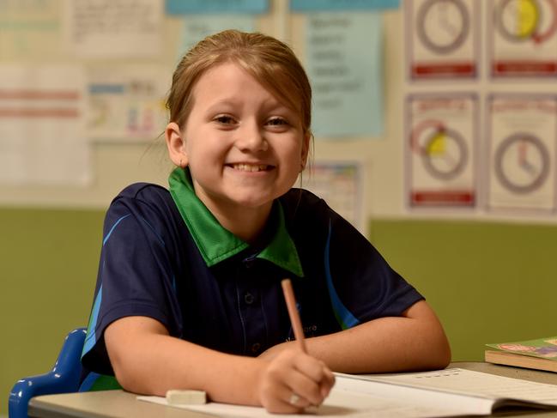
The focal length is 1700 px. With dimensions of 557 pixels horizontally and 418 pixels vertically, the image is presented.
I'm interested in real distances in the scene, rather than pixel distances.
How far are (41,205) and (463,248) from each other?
1.60 meters

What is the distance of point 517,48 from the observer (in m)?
4.31

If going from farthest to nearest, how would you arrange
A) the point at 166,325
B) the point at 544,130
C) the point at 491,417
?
the point at 544,130 → the point at 166,325 → the point at 491,417

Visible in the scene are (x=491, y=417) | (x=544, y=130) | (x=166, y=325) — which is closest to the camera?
(x=491, y=417)

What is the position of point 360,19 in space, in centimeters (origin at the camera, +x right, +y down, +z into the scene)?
(22, -51, 460)

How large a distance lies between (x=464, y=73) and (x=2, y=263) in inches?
72.5

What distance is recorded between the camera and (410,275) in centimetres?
454

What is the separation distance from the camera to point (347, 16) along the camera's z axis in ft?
15.2

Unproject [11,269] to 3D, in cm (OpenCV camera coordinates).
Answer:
(-86, 20, 549)

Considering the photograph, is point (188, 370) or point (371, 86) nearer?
point (188, 370)

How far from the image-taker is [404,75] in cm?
452

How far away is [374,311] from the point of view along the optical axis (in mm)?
2531

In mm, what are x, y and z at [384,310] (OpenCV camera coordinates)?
(158, 151, 2523)

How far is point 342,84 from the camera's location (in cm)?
468

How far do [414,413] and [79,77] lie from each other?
3.67 metres

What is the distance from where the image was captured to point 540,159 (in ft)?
14.1

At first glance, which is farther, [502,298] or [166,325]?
[502,298]

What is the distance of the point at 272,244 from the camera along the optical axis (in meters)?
2.49

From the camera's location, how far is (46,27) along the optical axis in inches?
212

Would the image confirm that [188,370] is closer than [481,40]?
Yes

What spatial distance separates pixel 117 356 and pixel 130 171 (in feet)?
10.2

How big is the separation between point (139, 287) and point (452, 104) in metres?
2.36

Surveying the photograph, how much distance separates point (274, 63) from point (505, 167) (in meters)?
2.02
